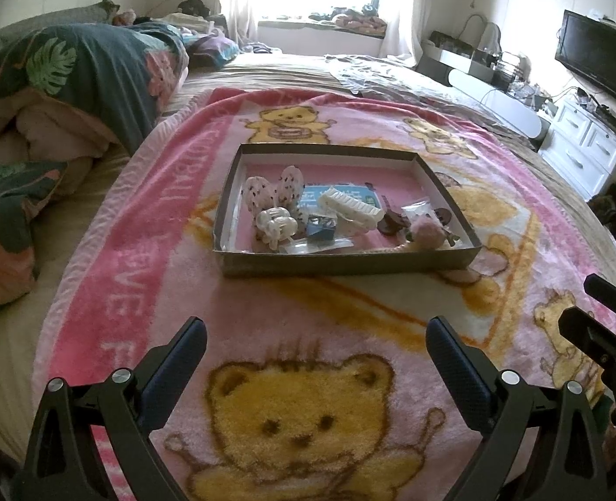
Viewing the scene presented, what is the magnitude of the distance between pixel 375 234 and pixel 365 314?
0.379 feet

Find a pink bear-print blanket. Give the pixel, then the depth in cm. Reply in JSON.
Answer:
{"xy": [359, 318], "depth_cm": 24.5}

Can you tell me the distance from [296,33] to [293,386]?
294.4cm

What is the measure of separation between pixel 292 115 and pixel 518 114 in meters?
1.764

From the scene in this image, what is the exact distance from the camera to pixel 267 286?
264 millimetres

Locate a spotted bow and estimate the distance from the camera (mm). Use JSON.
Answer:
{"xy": [291, 186], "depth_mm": 322}

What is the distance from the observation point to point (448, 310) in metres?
0.257

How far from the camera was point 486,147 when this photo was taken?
61.1cm

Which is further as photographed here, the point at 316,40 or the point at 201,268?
the point at 316,40

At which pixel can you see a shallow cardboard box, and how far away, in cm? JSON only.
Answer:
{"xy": [345, 266], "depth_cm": 26.8}

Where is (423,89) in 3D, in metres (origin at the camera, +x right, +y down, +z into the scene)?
(0.543, -0.761, 1.030)

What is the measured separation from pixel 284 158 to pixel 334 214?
0.169 m

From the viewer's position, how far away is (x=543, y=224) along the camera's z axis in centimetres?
40.3

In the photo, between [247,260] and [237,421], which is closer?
[237,421]

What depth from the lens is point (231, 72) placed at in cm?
94.8

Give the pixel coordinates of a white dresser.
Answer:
[586,142]

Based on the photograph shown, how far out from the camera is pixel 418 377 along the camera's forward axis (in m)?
0.202

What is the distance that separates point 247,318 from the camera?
0.238 metres

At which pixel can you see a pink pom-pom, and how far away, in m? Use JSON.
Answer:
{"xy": [425, 232], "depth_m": 0.262}

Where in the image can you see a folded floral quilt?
[61, 98]

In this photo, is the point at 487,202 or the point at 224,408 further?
the point at 487,202

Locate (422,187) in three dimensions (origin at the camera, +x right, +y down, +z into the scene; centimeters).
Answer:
(18.8, -10.4, 41.0)

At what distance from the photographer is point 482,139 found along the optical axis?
652mm
